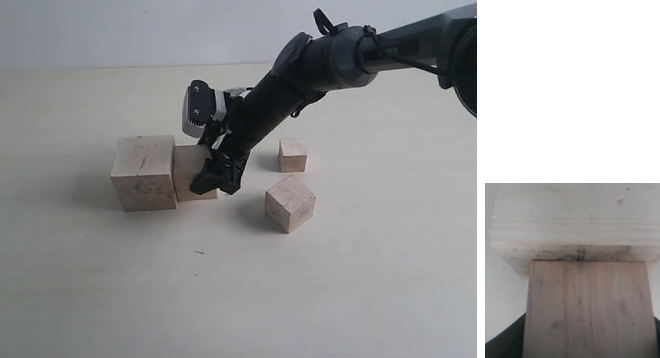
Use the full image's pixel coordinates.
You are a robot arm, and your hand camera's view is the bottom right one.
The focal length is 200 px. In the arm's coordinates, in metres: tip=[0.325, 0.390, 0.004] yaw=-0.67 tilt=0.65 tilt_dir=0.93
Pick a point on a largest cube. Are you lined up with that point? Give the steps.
Largest cube: at (580, 219)
Going straight down, the gripper lands at: (586, 323)
Offset right in the picture ≈ -0.002 m
Offset up in the picture ≈ 0.042 m
Picture right, in the arm's axes = (cos(yaw), sin(yaw)) = (cos(-0.67), sin(-0.67)) = (0.784, -0.621)
Picture up, in the arm's axes = (-sin(yaw), cos(yaw)) = (0.621, 0.784)
Move = offset right · picture right + offset up · picture up = -0.002 · (0.784, -0.621) + 0.042 · (0.621, 0.784) = (0.025, 0.034) m
New position = tip + move = (0.325, 0.390) + (0.025, 0.034) = (0.350, 0.424) m
Distance to move = √(0.025² + 0.034²) = 0.042 m
Lined up (within 0.02 m)? 0.042 ≥ 0.02, so no
